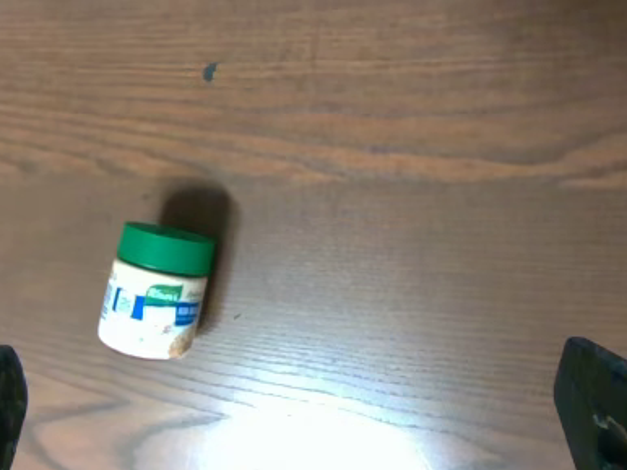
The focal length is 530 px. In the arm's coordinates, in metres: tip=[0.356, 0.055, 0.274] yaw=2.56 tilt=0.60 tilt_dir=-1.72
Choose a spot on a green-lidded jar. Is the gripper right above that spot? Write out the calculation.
Green-lidded jar: at (164, 256)
Going straight down, the gripper lands at: (395, 289)
Gap right in the image ≈ -0.144 m
Gap up in the image ≈ 0.023 m
Image right, in the arm's axes = (cos(yaw), sin(yaw)) = (cos(2.56), sin(2.56)) = (-0.836, 0.549)
Image up, in the arm's axes = (-sin(yaw), cos(yaw)) = (-0.549, -0.836)
Move = gap right * image right + gap up * image up = -0.144 * (-0.836, 0.549) + 0.023 * (-0.549, -0.836) = (0.108, -0.098) m
New position = tip + move = (0.356, 0.055) + (0.108, -0.098) = (0.464, -0.043) m
Distance to move = sqrt(0.108^2 + (-0.098)^2) = 0.146 m
Lined up (within 0.02 m)? 0.146 >= 0.02, so no
